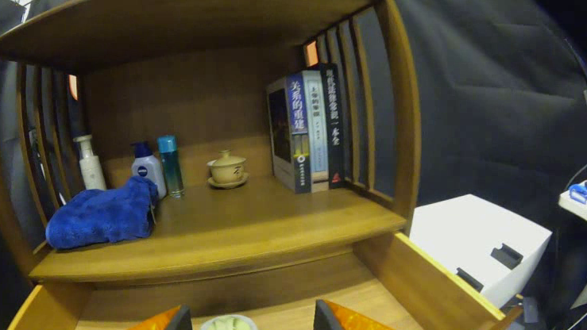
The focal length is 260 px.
From where the picture was taken, the spot at pixel <288, 30> is about 453 millimeters away.
Between the open wooden drawer at <434, 290> and the spot at pixel <156, 171>, the more distant from the lens is the spot at pixel <156, 171>.
The range from the camera to the spot at pixel <166, 220> is 372 millimeters.
Along the camera's viewing axis, the spot at pixel <258, 40> is 501 millimeters out.
